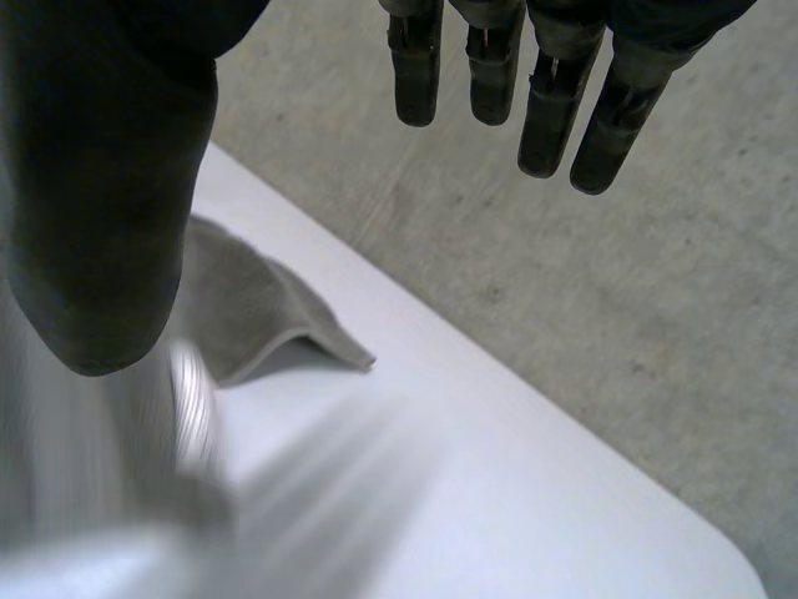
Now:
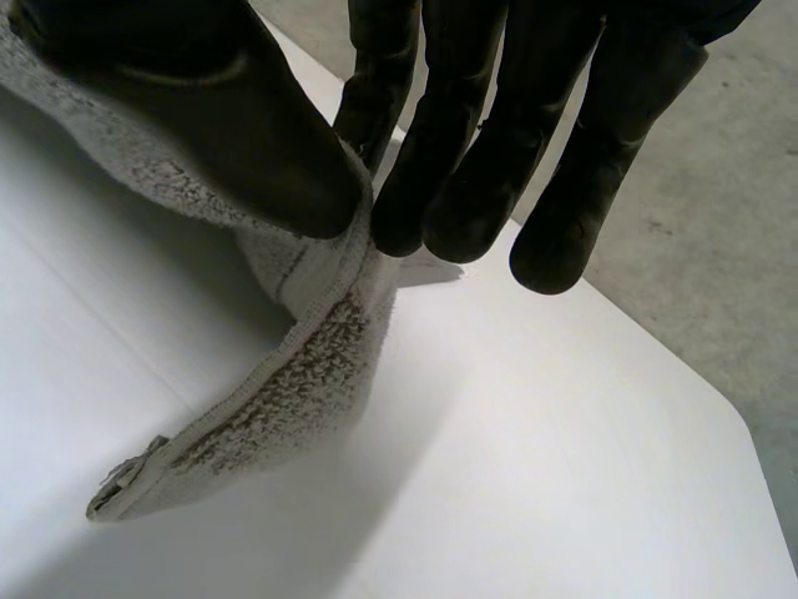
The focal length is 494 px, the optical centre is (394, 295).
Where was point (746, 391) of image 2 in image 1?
[749, 532]
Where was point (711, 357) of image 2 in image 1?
[709, 497]
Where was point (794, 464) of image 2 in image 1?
out of view
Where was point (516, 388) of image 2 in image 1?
[520, 584]
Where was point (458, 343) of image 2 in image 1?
[457, 537]
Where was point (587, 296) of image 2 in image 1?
[579, 440]
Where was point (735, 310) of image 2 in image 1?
[725, 449]
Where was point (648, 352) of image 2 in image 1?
[646, 499]
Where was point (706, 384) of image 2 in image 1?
[708, 527]
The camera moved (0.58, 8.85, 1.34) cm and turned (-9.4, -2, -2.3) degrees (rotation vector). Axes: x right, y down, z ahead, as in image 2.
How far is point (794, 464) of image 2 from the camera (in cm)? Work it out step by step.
Same point in image 1: out of view, so can't triangulate
Estimated depth ~ 61.2 cm
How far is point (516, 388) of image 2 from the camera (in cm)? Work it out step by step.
Same point in image 1: (520, 584)
Lens distortion: small
Corrected for the turn = (520, 584) rotated by (9.4, 2, 2.3) degrees = (519, 491)
Disparity in y = 491 - 388 = 103 px
Pixels from centre = 491 - 295 = 196 px
Depth = (focal length * move down - pixels from centre * move ahead) / disparity = (494 * 8.85 - 196 * 1.34) / 103 = (4371.9 - 262.64) / 103 = 4109.26 / 103 = 39.9 cm
